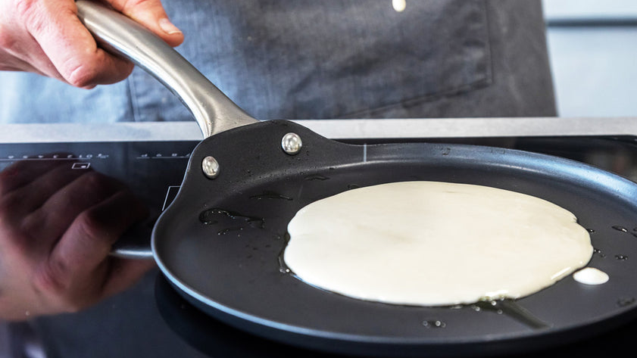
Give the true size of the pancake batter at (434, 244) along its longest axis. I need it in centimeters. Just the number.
14.3

